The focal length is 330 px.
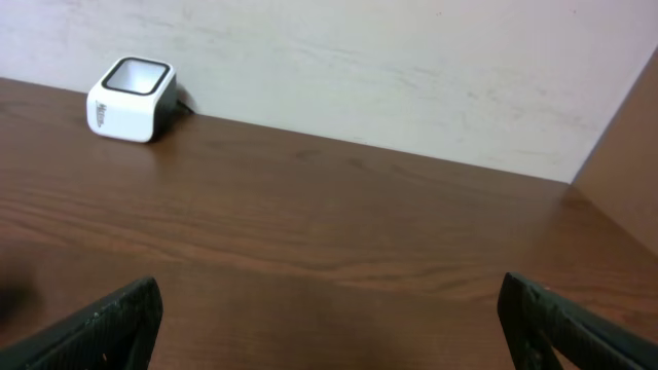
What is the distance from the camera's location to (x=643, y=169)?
50.8 centimetres

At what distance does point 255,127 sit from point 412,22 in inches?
12.07

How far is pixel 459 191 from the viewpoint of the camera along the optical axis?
518 mm

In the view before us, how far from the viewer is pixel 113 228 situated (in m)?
0.318

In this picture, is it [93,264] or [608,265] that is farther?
[608,265]

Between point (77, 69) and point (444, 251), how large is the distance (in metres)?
0.644

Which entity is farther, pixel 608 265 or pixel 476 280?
pixel 608 265

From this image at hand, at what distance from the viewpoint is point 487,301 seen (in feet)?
1.065

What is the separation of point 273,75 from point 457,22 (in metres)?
0.301

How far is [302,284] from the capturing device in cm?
30.2

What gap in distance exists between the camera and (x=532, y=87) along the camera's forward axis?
556mm

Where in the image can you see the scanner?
(131,100)

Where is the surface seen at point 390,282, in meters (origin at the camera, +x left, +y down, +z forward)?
(-0.062, 0.096, 0.324)

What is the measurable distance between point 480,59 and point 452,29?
0.224 feet

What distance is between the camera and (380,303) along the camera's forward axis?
29.9 cm

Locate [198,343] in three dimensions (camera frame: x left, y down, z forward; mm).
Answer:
(91, 115, 237)

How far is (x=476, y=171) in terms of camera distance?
1.963 ft

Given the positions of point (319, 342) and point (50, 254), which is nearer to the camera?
point (319, 342)
